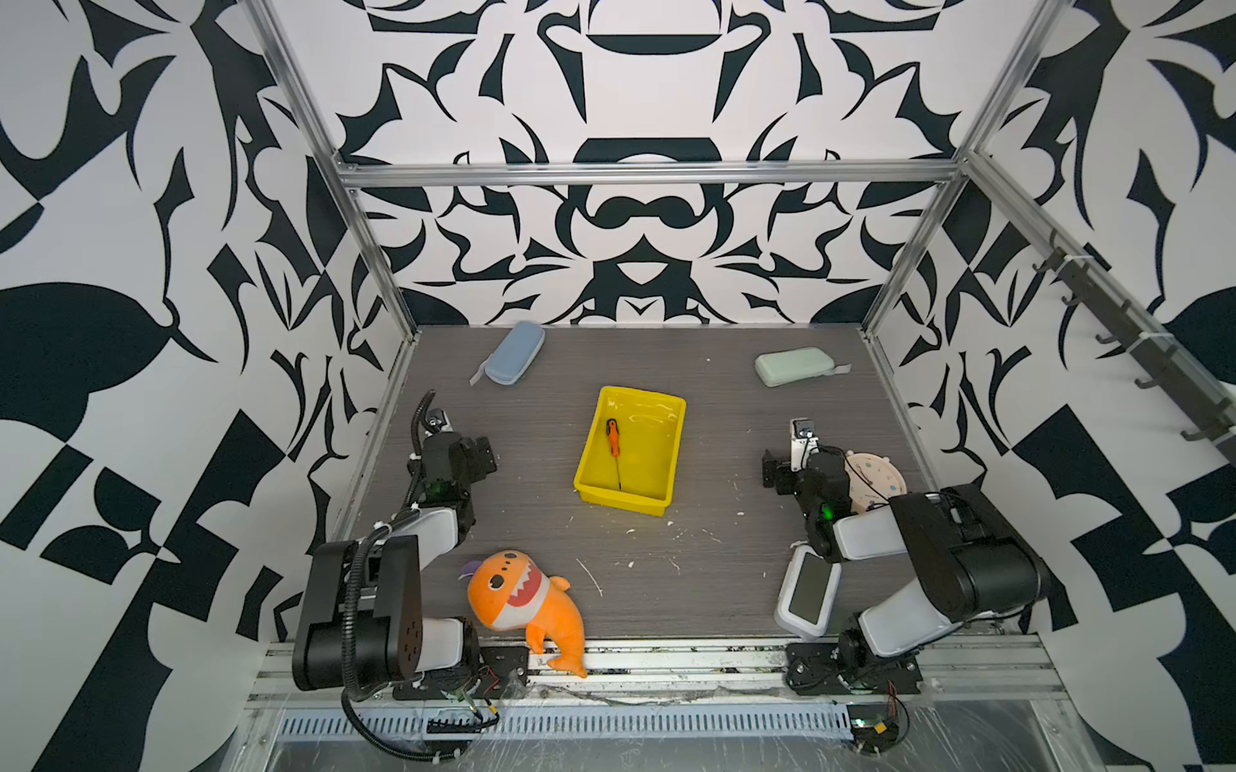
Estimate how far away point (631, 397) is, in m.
1.015
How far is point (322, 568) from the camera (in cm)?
45.8
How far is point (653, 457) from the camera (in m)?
0.997
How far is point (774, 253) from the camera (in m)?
1.122
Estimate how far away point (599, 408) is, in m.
0.991
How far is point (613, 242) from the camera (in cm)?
110.0
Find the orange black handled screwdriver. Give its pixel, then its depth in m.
(612, 426), 1.021 m
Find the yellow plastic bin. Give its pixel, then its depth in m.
(651, 426), 1.047 m
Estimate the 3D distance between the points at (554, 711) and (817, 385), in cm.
83.3
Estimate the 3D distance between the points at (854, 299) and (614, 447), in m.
0.718
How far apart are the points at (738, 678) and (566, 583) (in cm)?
30.9
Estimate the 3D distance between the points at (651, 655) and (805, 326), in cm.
88.1
